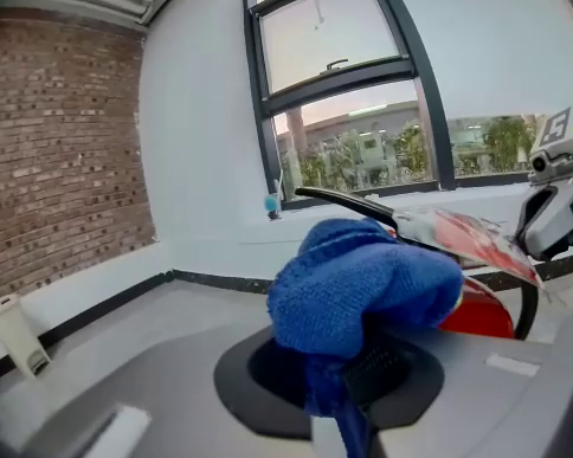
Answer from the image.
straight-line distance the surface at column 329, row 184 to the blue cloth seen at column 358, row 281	99.6 centimeters.
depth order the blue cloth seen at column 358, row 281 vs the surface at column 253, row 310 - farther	The surface at column 253, row 310.
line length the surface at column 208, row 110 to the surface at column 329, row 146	70.6 centimeters.
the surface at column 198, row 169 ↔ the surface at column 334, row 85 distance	88.5 centimeters.
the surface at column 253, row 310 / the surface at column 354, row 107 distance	118.0 centimeters.
